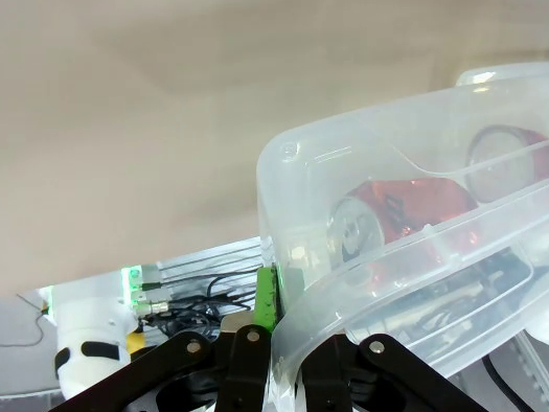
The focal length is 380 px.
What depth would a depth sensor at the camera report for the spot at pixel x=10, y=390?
234.6 cm.
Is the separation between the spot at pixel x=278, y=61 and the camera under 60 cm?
Yes.
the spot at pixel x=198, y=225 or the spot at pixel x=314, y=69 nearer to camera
The spot at pixel x=314, y=69.
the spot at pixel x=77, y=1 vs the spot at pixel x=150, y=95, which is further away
The spot at pixel x=150, y=95.
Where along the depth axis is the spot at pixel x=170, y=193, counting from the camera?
37.2 cm.
